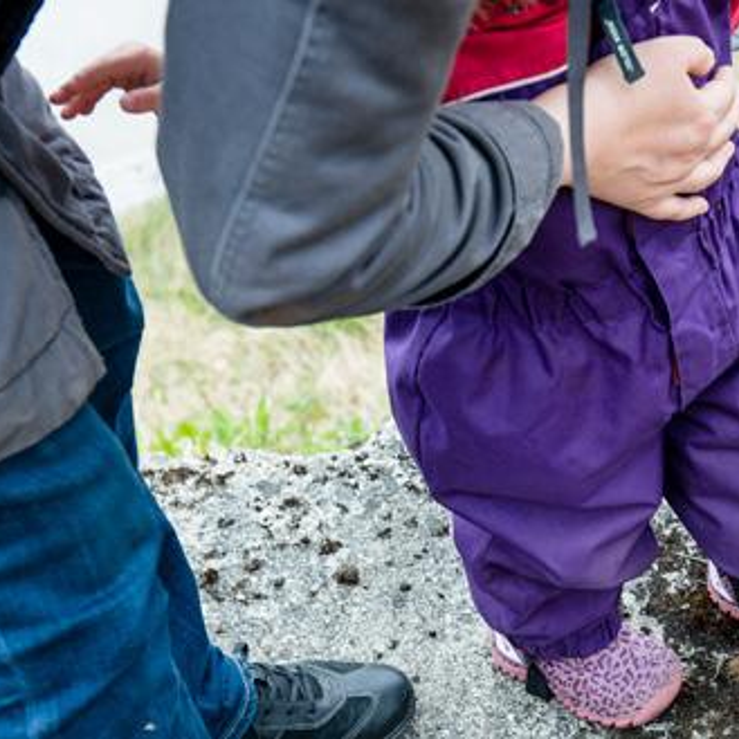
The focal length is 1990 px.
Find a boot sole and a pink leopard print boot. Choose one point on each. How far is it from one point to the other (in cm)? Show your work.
Boot sole: pixel (591, 717), depth ≈ 147.1 cm
Pink leopard print boot: pixel (603, 679), depth ≈ 145.0 cm
Difference across the image ≈ 3.2 cm
Depth difference = 147.1 − 145.0 = 2.1 cm
Straight-line distance = √(difference across the image² + depth difference²) = √(3.2² + 2.1²) = 3.8 cm
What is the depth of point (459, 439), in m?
1.286
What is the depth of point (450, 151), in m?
1.053
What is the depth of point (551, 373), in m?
1.253
